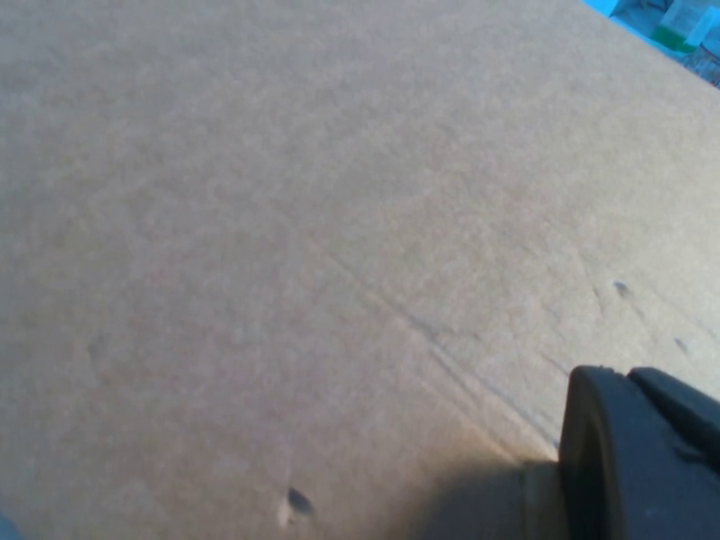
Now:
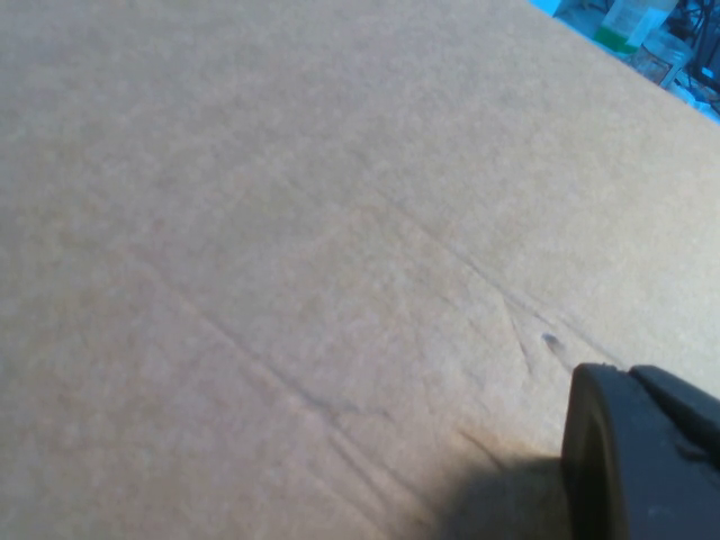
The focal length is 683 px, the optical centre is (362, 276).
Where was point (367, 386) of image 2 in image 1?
[460, 314]
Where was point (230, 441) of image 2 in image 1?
[354, 347]
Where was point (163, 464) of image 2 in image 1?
[306, 360]
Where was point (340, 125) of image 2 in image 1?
[430, 105]
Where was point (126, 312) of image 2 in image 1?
[269, 249]
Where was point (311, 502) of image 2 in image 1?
[419, 395]
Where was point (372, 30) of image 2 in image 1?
[456, 24]
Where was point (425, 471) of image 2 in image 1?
[511, 380]
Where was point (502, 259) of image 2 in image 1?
[574, 219]
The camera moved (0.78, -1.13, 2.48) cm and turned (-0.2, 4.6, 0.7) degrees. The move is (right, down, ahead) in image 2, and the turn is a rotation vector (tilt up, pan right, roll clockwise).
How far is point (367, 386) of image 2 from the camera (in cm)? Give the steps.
Match in image 1: (460, 314)
Lens distortion: small
Corrected for the turn = (460, 314) rotated by (0.2, -4.6, -0.7) degrees = (405, 310)
Parallax in y = 310 − 386 = -76 px
Pixels from centre = 310 − 276 = 34 px
Depth = (focal length × move down − pixels from centre × move ahead) / parallax = (683 × (-1.13) − 34 × 2.48) / (-76) = (-771.79 − 84.32) / (-76) = -856.11 / (-76) = 11.3 cm
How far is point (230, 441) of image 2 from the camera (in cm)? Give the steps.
Match in image 1: (354, 347)
Lens distortion: small
Corrected for the turn = (354, 347) rotated by (0.2, -4.6, -0.7) degrees = (300, 345)
Parallax in y = 345 − 441 = -96 px
Pixels from centre = 345 − 276 = 69 px
Depth = (focal length × move down − pixels from centre × move ahead) / parallax = (683 × (-1.13) − 69 × 2.48) / (-96) = (-771.79 − 171.12) / (-96) = -942.91 / (-96) = 9.8 cm
